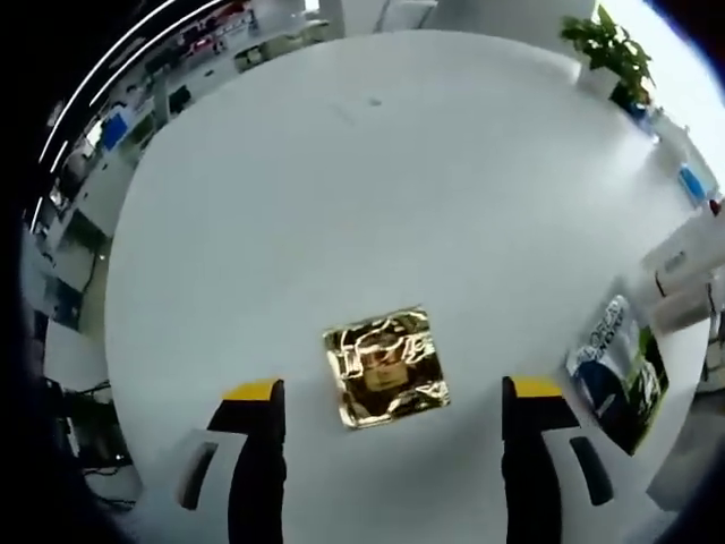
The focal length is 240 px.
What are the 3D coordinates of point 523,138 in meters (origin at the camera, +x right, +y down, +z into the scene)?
(0.165, -0.167, 0.216)

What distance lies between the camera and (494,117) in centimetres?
23.3

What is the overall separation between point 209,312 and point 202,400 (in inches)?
2.88

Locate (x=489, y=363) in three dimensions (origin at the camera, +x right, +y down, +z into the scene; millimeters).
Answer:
(65, 53, 135)

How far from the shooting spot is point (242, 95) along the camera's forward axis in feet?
1.040

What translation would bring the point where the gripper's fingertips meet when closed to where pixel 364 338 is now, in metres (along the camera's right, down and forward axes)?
(-0.011, -0.014, 0.020)

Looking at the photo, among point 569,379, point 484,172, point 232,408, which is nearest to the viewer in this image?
point 232,408

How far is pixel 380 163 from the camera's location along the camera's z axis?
0.652 ft

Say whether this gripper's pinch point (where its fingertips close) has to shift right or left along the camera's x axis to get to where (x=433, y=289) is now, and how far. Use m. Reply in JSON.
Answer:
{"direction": "right", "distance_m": 0.033}

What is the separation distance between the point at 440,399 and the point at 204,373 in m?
0.174

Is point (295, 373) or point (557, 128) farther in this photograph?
point (557, 128)

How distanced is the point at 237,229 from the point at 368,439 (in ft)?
0.641

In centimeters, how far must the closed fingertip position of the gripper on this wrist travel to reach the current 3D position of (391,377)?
1.5

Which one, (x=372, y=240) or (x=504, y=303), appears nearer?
(x=504, y=303)

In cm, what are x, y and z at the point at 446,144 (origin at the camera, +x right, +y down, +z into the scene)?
(6.0, -13.4, 20.8)

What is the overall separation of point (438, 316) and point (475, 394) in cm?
5.6

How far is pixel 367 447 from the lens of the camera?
120 millimetres

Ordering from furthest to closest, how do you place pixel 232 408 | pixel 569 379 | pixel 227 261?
1. pixel 227 261
2. pixel 569 379
3. pixel 232 408

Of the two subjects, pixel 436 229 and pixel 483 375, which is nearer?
pixel 483 375

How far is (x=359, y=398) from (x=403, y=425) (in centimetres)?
3.2

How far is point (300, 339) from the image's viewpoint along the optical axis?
145 millimetres

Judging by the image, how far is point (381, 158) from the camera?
20.2cm

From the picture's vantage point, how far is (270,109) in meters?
0.266

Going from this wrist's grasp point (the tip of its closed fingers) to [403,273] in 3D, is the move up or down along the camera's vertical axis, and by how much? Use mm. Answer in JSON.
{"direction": "up", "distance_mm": 54}

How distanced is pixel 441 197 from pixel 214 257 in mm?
201

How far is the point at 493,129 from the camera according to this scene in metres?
0.221

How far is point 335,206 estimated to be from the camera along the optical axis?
18.2 cm
